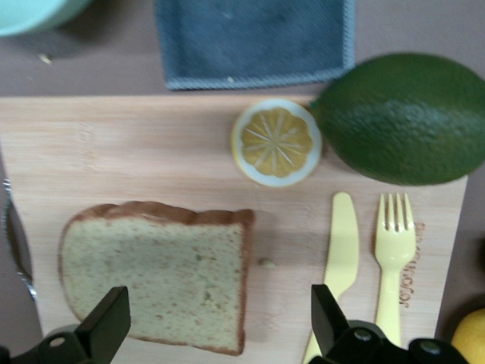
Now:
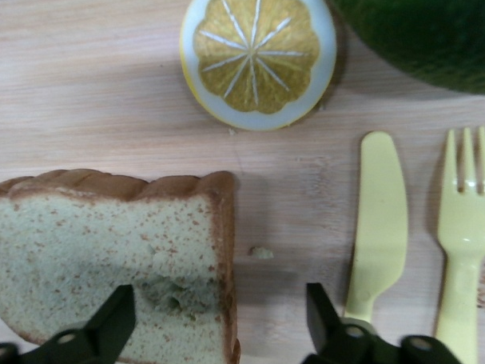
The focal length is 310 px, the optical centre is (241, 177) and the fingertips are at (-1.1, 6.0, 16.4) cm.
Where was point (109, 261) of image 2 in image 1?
[167, 264]
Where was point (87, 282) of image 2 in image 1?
[147, 279]
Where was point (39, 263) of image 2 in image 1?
[114, 265]
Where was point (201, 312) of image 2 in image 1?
[226, 302]
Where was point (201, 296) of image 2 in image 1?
[227, 291]
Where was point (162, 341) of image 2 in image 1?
[193, 325]
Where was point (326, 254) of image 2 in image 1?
[308, 265]
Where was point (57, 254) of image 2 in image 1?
[129, 259]
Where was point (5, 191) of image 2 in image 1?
[101, 213]
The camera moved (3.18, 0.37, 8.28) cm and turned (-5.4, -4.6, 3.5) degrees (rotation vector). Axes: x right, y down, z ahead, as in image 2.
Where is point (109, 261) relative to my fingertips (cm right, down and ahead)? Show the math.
In image 1: (167, 264)
Lens distortion: small
Without the rotation = (167, 264) rotated by (5.4, 4.6, -3.5) degrees = (199, 236)
Disparity in x = 199 - 109 = 90 px
Pixels from centre = 199 - 241 = -42 px
Depth = (focal length × move right - pixels from centre × move ahead) / disparity = (310 × 3.18 - (-42) × 8.28) / 90 = (985.8 - (-347.76)) / 90 = 1333.56 / 90 = 14.8 cm
Right of the camera = (x - centre x) × depth / focal length = (109 - 241) × 14.8 / 310 = -6.3 cm
Down from the camera = (y - centre y) × depth / focal length = (261 - 177) × 14.8 / 310 = 4.0 cm
From the fingertips = (right, down, depth) - fingertips = (-6.3, 4.0, 14.8) - (-1.1, 6.0, 16.4) = (-5.2, -2.0, -1.6) cm
If I closed now, would that point be between the fingertips? no
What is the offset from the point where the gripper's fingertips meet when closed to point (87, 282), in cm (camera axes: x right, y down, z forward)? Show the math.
In image 1: (147, 279)
Lens distortion: small
Without the rotation = (147, 279) rotated by (5.4, 4.6, -3.5) degrees = (181, 250)
Disparity in x = 181 - 87 = 94 px
Pixels from centre = 181 - 241 = -60 px
Depth = (focal length × move right - pixels from centre × move ahead) / disparity = (310 × 3.18 - (-60) × 8.28) / 94 = (985.8 - (-496.8)) / 94 = 1482.6 / 94 = 15.8 cm
Right of the camera = (x - centre x) × depth / focal length = (87 - 241) × 15.8 / 310 = -7.8 cm
Down from the camera = (y - centre y) × depth / focal length = (282 - 177) × 15.8 / 310 = 5.4 cm
From the fingertips = (right, down, depth) - fingertips = (-7.8, 5.4, 15.8) - (-1.1, 6.0, 16.4) = (-6.7, -0.6, -0.6) cm
If I closed now, would that point be between the fingertips? no
